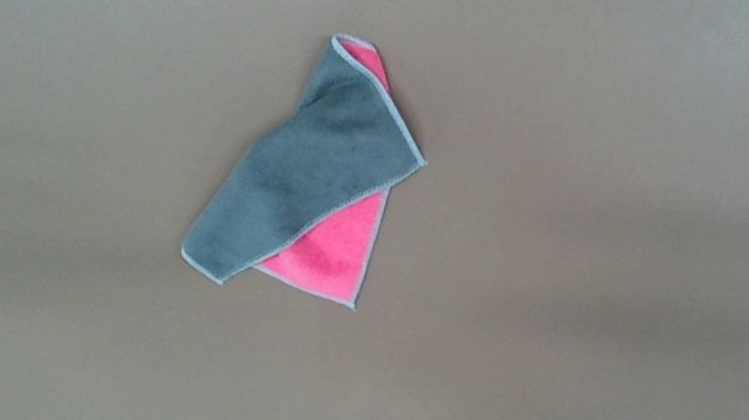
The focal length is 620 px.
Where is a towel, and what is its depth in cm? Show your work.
Pixel: (297, 210)
Edge pixels: (260, 139), (378, 226)
Size in pixels = √((378 − 260)² + (226 − 139)²) = 147 px
True size ≈ 13.0 cm
Distance = focal length × true size / size in pixels = 620 × 13.0 / 147 = 54.8 cm
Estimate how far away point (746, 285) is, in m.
0.587
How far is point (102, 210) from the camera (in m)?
0.570
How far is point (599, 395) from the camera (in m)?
0.623
